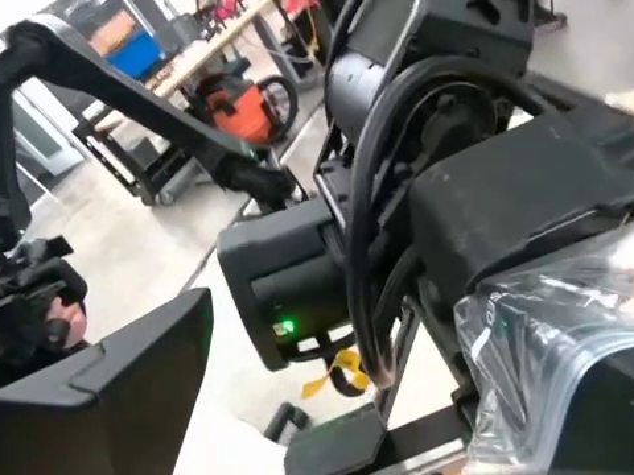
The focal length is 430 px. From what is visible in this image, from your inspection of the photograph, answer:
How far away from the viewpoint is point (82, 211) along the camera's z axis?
13.274ft

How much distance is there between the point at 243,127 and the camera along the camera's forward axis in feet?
9.177

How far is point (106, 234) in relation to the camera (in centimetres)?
331.4

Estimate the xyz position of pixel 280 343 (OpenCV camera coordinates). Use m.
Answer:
(-0.016, 0.046, 0.183)

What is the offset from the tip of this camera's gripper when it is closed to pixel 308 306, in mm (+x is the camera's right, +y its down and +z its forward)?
(-9, 11, 68)

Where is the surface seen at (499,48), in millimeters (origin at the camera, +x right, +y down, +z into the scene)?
(60, -62, 142)

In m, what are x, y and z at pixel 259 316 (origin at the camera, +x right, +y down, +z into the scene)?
(-0.024, 0.033, 0.179)

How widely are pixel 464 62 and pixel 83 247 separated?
3.745 meters

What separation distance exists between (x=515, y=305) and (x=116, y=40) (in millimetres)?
3593

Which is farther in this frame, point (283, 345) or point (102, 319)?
point (102, 319)

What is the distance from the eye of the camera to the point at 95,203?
3.999 m

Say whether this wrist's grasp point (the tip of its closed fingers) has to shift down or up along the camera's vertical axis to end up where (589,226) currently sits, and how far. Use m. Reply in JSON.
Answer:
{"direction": "up", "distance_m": 0.021}

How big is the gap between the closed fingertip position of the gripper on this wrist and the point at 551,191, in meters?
0.057

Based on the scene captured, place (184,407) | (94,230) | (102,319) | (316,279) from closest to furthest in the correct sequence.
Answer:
(184,407)
(316,279)
(102,319)
(94,230)

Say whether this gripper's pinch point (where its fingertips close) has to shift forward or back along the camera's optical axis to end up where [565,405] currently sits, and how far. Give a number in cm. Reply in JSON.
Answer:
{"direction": "back", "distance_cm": 3.3}

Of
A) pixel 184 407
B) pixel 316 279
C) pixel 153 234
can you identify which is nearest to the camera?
pixel 184 407

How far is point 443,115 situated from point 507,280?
0.222 feet

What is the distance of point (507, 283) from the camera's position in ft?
0.315

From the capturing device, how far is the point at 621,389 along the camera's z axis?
0.214 ft

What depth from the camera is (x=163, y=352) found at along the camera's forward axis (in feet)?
0.251

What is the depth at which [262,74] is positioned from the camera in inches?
125.75

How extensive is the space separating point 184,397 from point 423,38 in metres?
0.128

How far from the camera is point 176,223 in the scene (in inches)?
109.97

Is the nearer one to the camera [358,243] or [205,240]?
[358,243]

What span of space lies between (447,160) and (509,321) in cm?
5.0

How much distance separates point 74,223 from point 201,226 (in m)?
2.041

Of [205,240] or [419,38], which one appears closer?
[419,38]
